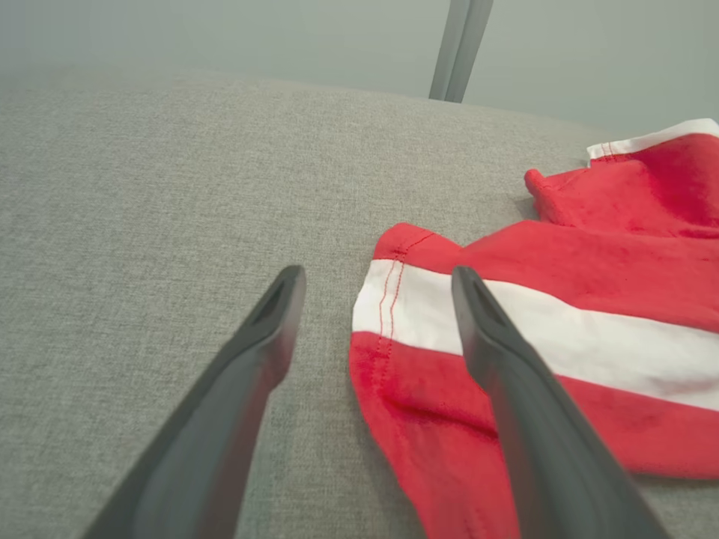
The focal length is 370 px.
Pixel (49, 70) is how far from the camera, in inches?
approximately 12.7in

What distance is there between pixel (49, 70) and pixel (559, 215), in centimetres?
approximately 44.4cm

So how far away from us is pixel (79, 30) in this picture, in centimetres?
approximately 58.4cm

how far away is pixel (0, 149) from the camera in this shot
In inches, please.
approximately 8.7in

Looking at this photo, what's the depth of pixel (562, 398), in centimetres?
approximately 6.6cm

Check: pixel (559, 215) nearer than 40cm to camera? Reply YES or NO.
YES

